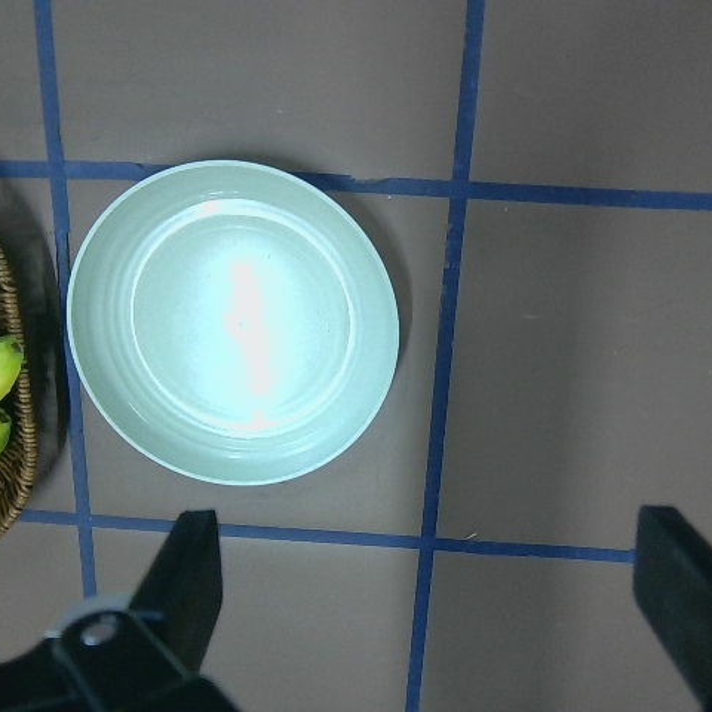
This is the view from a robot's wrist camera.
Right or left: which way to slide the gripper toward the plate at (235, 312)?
That's left.
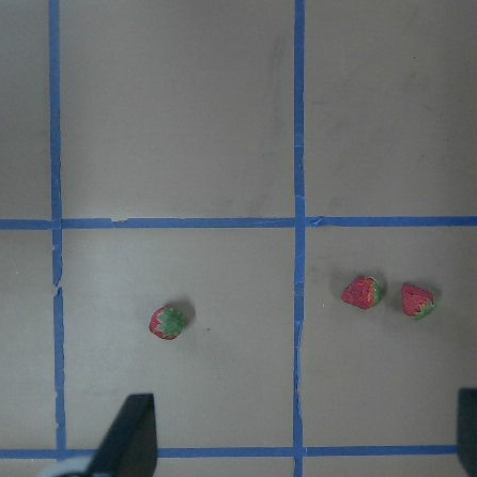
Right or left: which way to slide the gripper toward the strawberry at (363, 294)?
That's right.
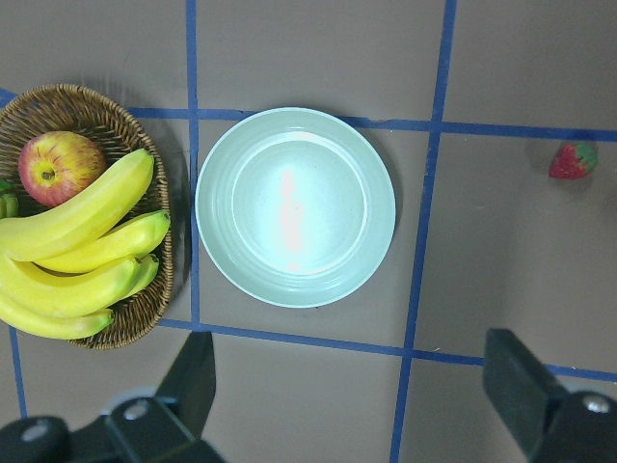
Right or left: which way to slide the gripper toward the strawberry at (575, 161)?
That's right.
